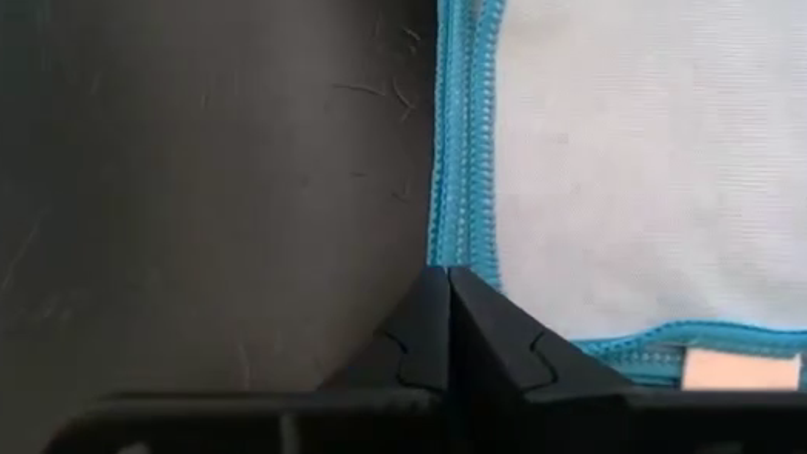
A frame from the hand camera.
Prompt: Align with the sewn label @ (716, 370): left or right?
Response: right

